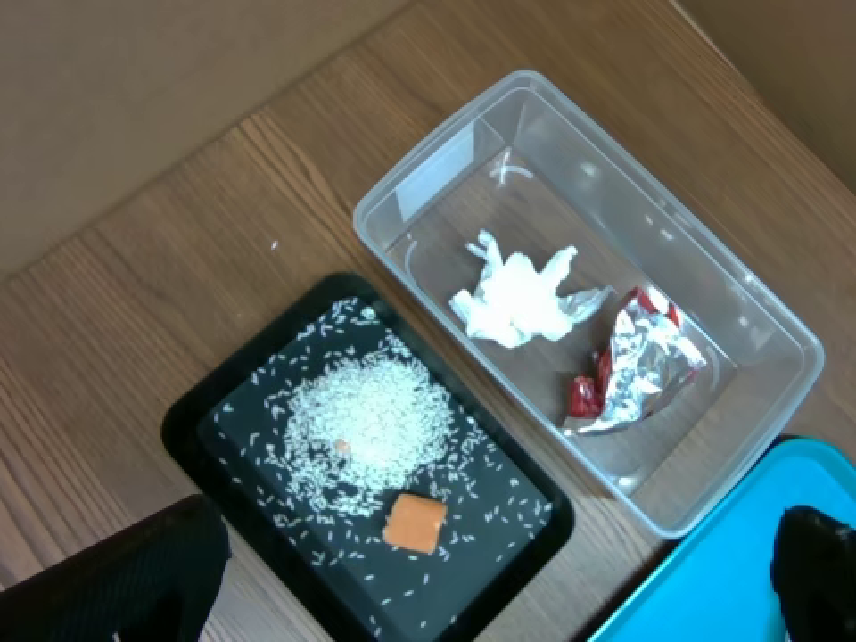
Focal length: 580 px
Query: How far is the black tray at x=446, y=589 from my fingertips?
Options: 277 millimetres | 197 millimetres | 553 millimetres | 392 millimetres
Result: 392 millimetres
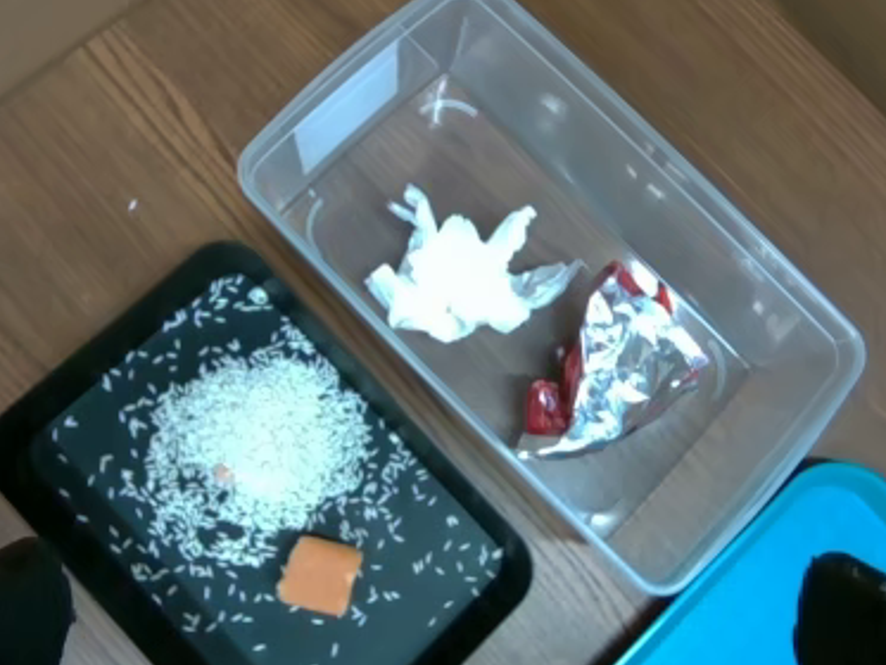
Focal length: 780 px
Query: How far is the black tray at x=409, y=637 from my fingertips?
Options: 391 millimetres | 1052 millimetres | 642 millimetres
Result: 391 millimetres
